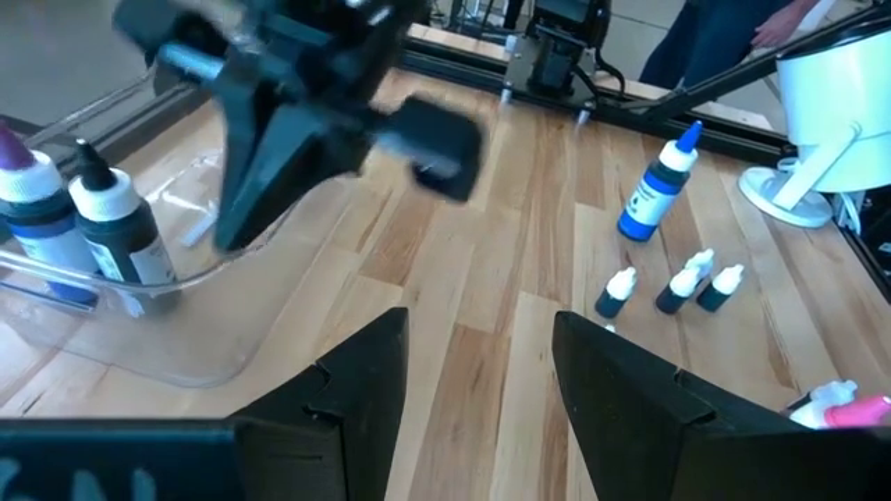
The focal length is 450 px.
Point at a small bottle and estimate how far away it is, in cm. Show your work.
Location: (620, 285)
Opposite edges: (601, 315), (633, 268)
Apparent size = √((633 - 601)² + (315 - 268)²) = 57 px
Physical size ≈ 4.7 cm
Depth = focal length × physical size / apparent size = 450 × 4.7 / 57 = 37.1 cm
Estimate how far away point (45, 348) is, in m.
0.267
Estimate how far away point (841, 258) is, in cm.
48.2
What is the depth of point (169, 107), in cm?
43.9
